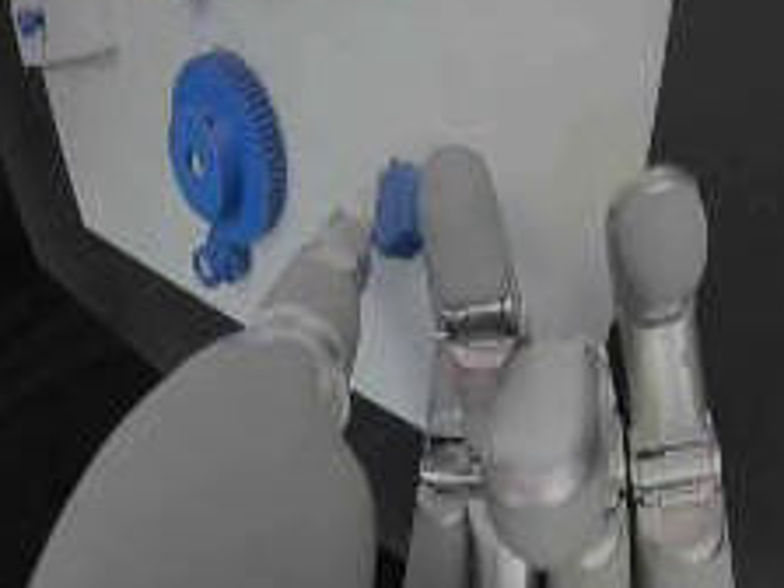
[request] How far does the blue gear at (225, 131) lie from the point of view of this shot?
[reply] 0.148 m
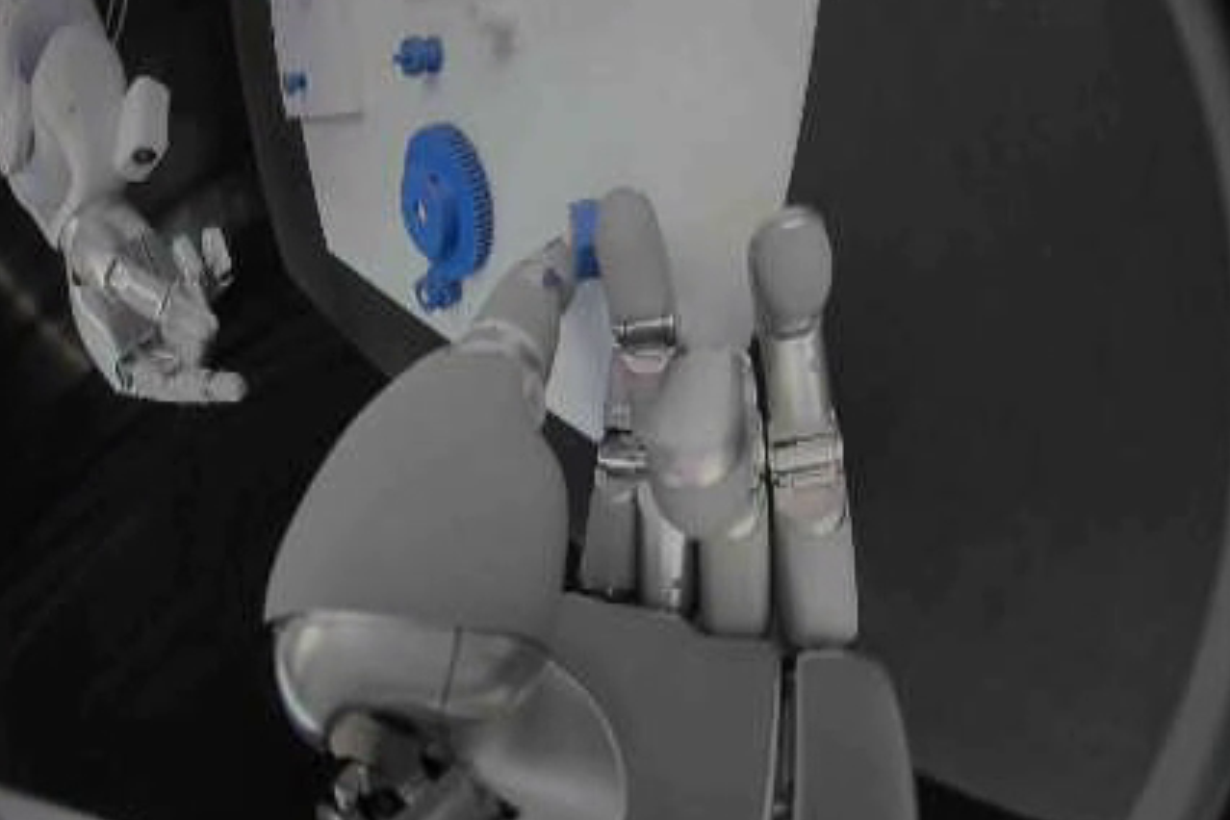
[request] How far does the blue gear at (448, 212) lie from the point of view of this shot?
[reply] 0.159 m
